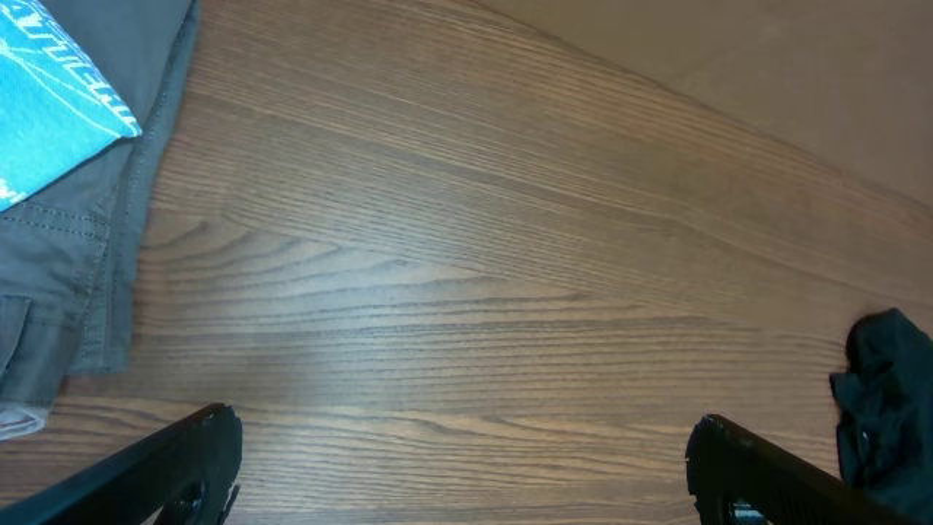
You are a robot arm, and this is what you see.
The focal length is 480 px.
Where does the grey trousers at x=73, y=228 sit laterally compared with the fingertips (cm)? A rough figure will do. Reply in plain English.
The arm's lateral step to align the jaws with the grey trousers at x=73, y=228 is 20 cm to the left.

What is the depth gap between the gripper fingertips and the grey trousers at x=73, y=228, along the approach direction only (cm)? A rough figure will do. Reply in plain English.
The along-axis distance from the fingertips to the grey trousers at x=73, y=228 works out to 15 cm.

